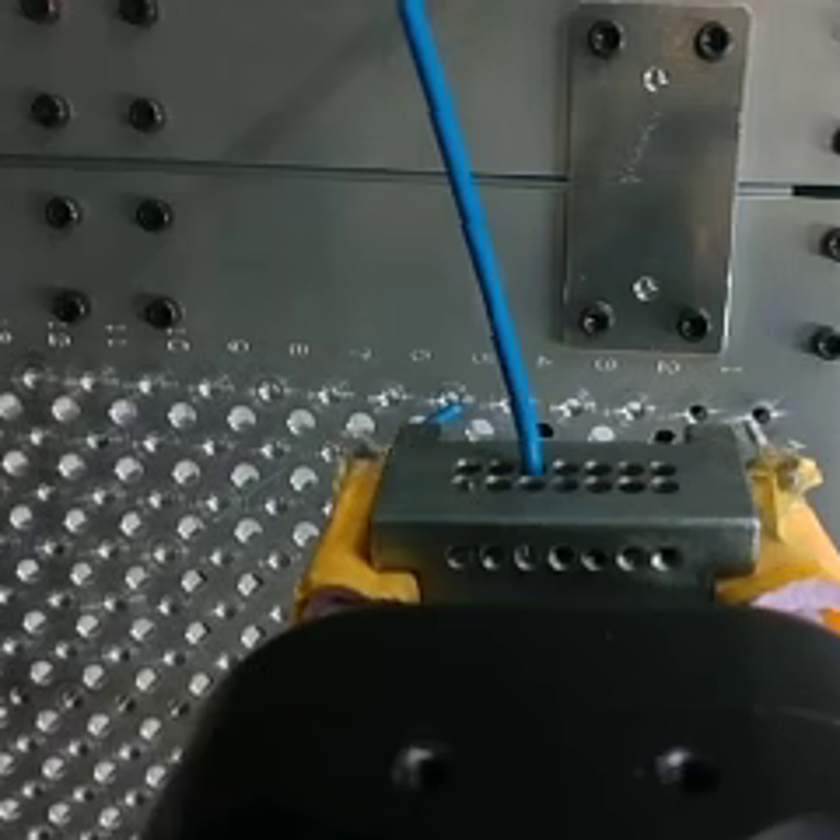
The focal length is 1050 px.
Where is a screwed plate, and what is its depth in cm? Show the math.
Position in the image: (656, 173)
Edge pixels: (564, 175), (736, 180)
Size in pixels = √((736 − 564)² + (180 − 175)²) = 172 px
Actual size ≈ 5.4 cm
Distance from the camera = focal length × actual size ÷ size in pixels = 1050 × 5.4 ÷ 172 = 33.0 cm
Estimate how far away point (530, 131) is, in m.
0.34
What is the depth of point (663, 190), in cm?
33.5
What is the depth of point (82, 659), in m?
0.39
